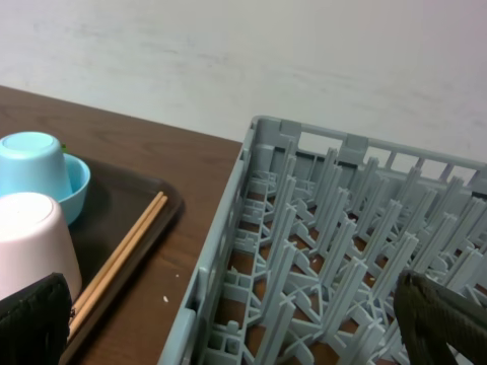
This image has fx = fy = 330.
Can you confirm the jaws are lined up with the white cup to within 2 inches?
Nope
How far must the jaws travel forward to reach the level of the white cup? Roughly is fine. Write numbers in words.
Four inches
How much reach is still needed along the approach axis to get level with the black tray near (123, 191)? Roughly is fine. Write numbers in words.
Twelve inches
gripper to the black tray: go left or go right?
Left
